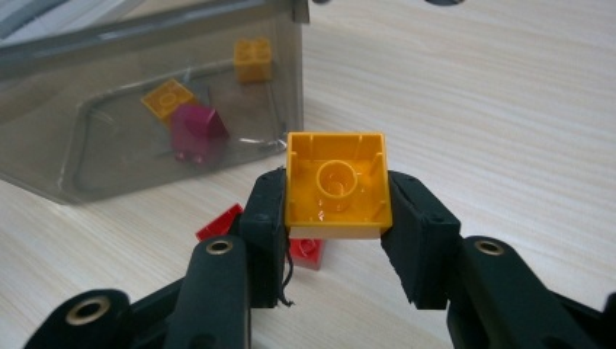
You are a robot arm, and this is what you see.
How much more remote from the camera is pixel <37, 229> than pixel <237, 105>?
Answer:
Pixel <37, 229> is 0.045 metres farther back.
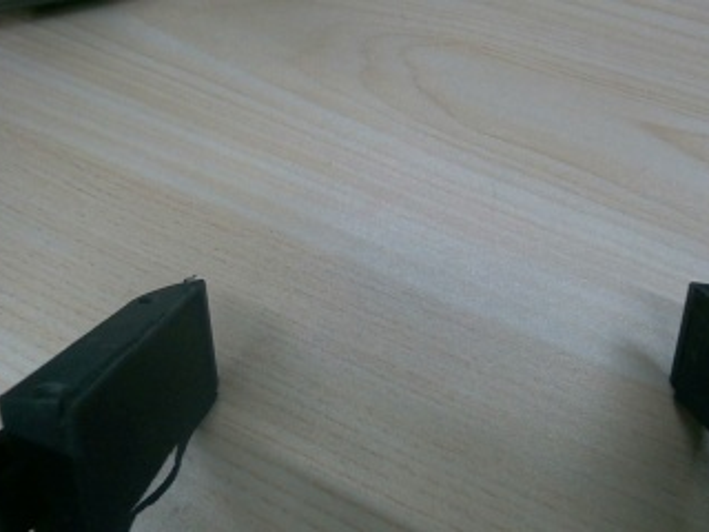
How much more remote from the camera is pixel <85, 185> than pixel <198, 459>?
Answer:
Pixel <85, 185> is 0.034 metres farther back.
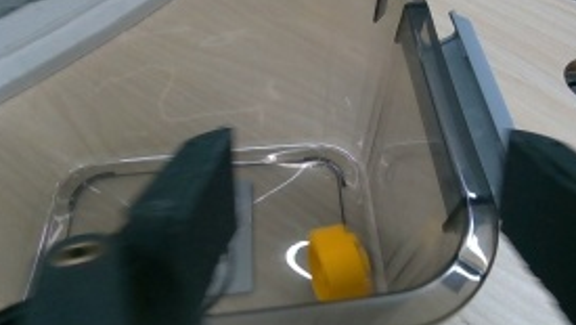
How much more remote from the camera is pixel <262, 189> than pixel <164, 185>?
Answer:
Pixel <262, 189> is 0.212 metres farther back.
